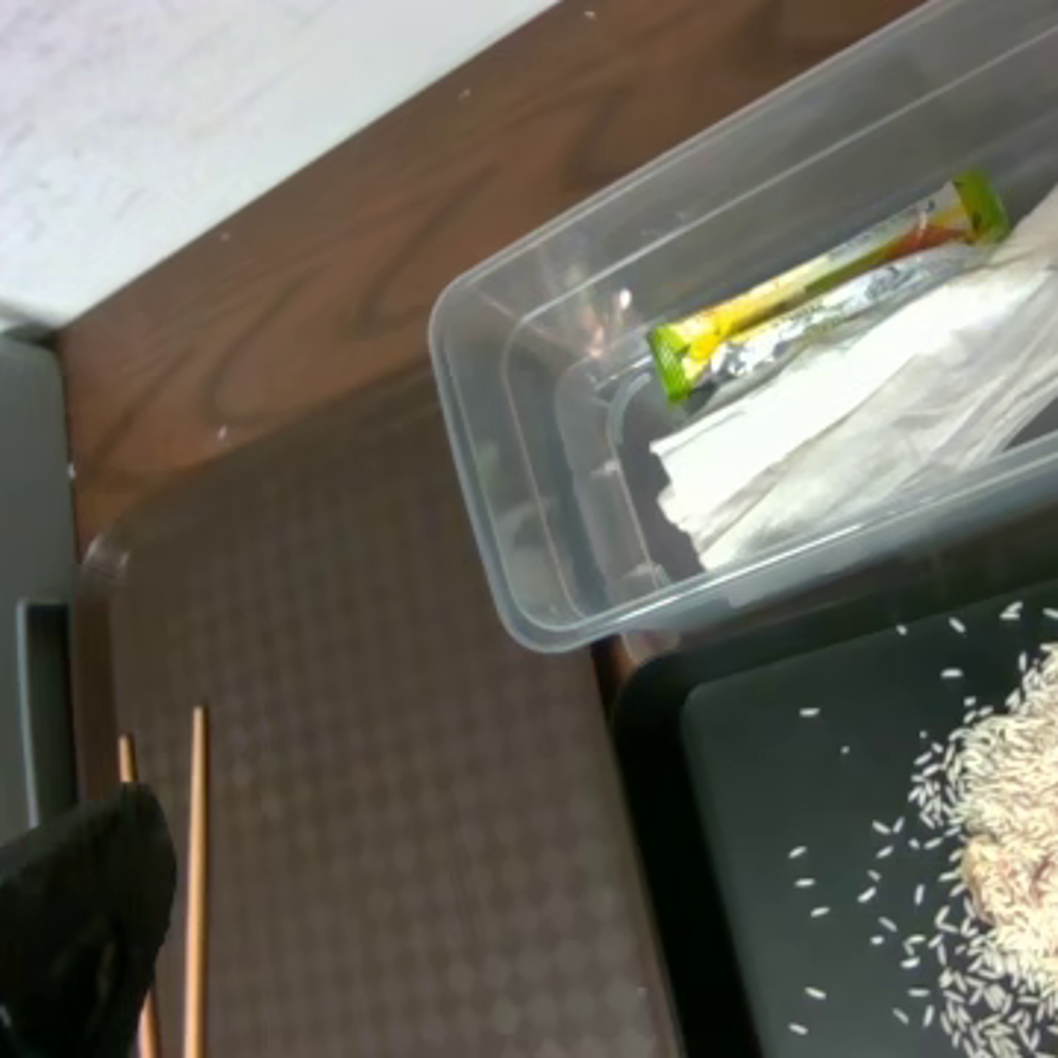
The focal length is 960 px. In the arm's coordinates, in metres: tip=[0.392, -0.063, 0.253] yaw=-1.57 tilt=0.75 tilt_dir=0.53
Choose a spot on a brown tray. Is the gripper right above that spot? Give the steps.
Brown tray: pixel (424, 897)
Spot straight below the gripper: (959, 768)
Offset right in the picture ≈ -0.217 m
Offset up in the picture ≈ -0.059 m
Picture right, in the arm's axes = (cos(yaw), sin(yaw)) = (cos(-1.57), sin(-1.57)) = (0.001, -1.000)
Picture up, in the arm's axes = (-sin(yaw), cos(yaw)) = (1.000, 0.001)
Move = offset right × picture right + offset up × picture up = -0.217 × (0.001, -1.000) + (-0.059) × (1.000, 0.001) = (-0.059, 0.217) m
Goal = tip + move = (0.392, -0.063) + (-0.059, 0.217) = (0.333, 0.154) m
Length of the move = √((-0.059)² + 0.217²) = 0.225 m
Lined up (within 0.02 m)? 0.225 ≥ 0.02, so no
